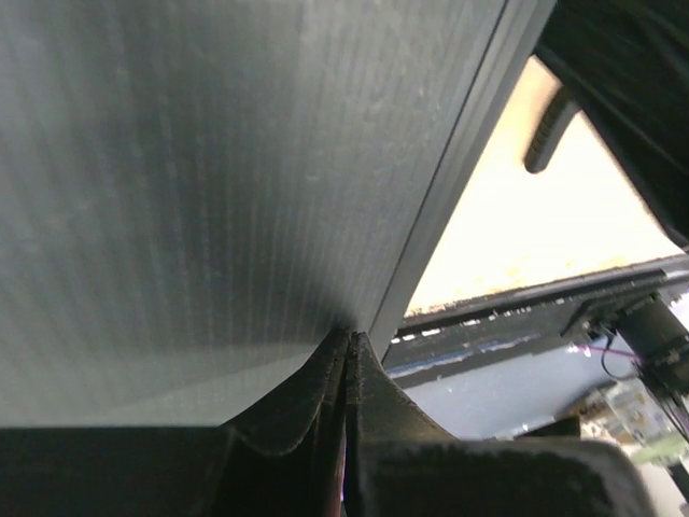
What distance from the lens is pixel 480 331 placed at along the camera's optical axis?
1.489 feet

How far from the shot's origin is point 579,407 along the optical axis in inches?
38.82

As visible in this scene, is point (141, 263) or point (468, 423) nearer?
point (141, 263)

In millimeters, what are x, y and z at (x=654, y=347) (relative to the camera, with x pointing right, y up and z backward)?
(355, -102, -503)

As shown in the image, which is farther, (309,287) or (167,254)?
(309,287)

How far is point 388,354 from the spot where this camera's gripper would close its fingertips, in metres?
0.284

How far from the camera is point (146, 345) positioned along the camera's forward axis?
0.410 ft

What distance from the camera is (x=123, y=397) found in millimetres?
138

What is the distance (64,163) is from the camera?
8.2 centimetres

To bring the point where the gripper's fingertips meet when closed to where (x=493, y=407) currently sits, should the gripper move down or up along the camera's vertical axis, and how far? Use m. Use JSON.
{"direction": "down", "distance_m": 0.208}

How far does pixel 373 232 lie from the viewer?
120 millimetres

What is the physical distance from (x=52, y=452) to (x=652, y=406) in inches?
43.85

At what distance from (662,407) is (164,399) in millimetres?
547

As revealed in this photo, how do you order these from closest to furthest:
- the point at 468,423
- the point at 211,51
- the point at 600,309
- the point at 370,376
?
the point at 211,51 < the point at 370,376 < the point at 600,309 < the point at 468,423

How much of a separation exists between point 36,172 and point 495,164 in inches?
9.39

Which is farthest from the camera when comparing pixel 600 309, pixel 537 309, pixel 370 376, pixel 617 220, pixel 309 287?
pixel 600 309

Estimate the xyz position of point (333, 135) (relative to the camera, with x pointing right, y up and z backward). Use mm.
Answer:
(-2, 25, -96)

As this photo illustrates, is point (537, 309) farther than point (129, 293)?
Yes

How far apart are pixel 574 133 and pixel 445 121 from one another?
20.9 cm

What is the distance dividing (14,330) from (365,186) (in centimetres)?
8.4

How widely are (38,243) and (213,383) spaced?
2.86 inches

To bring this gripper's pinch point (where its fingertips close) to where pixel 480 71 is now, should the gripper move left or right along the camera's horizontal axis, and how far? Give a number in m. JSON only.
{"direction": "right", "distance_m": 0.027}

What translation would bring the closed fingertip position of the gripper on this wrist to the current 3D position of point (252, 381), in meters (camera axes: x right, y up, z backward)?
(-0.032, -0.015, -0.006)

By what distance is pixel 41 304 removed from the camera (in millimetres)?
103

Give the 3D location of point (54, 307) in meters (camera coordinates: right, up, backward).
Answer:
(-0.063, -0.011, -0.105)

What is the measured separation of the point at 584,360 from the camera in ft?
2.237

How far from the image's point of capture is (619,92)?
10.7 centimetres
